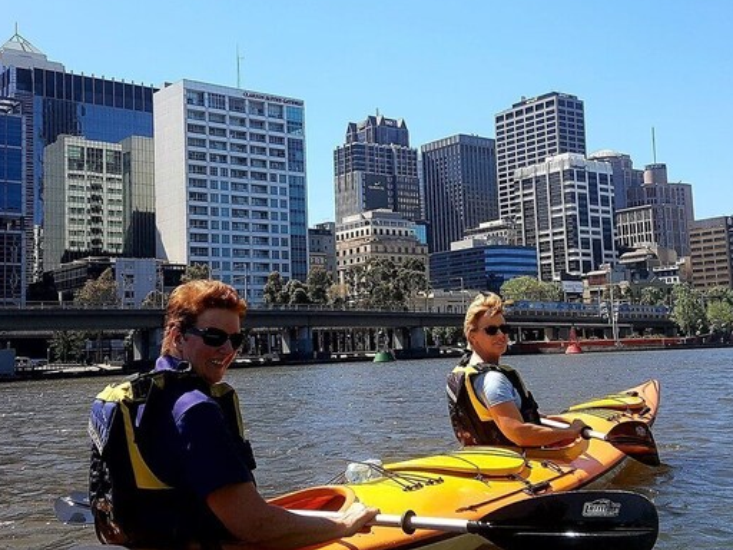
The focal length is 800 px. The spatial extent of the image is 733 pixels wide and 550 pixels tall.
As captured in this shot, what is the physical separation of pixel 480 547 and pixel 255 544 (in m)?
3.08

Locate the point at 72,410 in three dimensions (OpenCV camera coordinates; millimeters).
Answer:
(-10135, 4688, 28080)

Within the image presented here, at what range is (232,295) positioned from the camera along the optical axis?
14.6ft

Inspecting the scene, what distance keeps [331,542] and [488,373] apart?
10.0ft

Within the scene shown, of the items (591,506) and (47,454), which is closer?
(591,506)

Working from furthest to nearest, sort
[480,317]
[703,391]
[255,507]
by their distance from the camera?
[703,391] → [480,317] → [255,507]

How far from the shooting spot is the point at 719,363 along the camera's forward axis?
5617cm

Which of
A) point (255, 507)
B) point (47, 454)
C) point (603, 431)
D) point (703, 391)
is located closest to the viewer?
point (255, 507)

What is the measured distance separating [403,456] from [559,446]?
5339 mm

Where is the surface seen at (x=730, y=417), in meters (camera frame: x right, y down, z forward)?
(8.26, 3.23, 17.72)

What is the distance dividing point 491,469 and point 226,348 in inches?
139

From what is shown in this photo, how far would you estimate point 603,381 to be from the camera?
36.5 m

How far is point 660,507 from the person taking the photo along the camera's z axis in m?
8.72

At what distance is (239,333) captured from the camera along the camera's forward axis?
451 cm

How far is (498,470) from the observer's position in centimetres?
715

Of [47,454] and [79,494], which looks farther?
[47,454]

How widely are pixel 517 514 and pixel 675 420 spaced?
545 inches

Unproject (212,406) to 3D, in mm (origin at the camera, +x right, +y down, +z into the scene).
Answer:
(-782, 670, 4111)

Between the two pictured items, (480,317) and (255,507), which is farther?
(480,317)

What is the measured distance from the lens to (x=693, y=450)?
12811 millimetres

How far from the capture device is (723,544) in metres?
7.06

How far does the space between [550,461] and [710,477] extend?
352 cm

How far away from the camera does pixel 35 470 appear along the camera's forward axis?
13.0m
